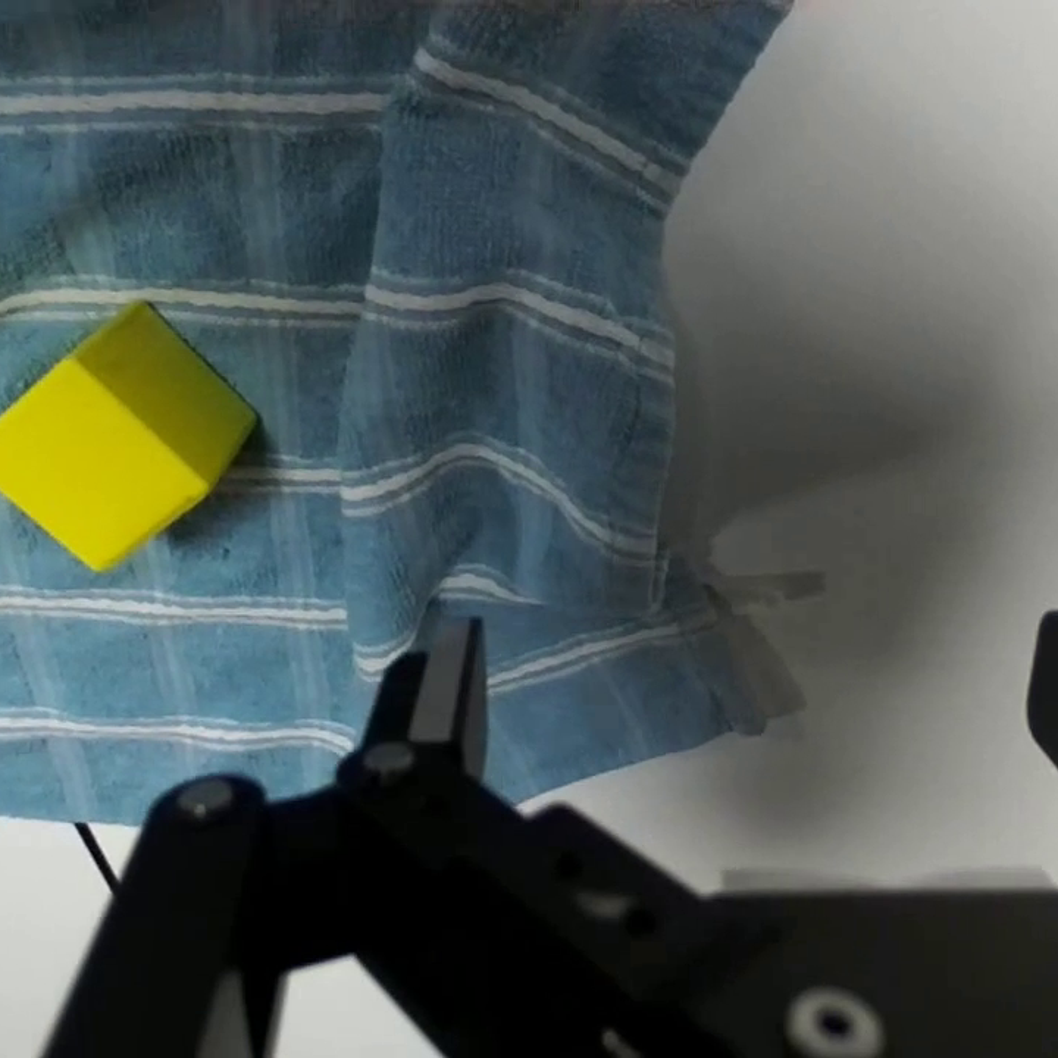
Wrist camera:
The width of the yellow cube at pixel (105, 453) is 66 millimetres.
